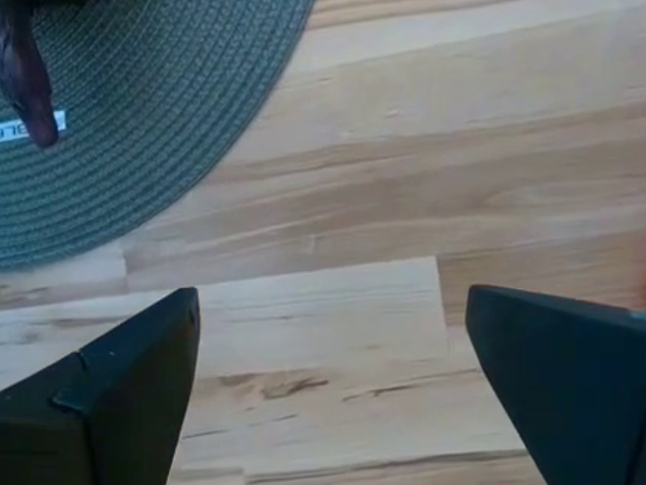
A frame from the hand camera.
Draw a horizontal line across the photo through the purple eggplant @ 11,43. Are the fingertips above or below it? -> Below
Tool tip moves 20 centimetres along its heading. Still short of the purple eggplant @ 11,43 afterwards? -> No
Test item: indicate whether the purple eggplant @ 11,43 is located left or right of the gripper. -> Left
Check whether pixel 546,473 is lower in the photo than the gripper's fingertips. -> Yes
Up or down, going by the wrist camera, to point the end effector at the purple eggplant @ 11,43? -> Up
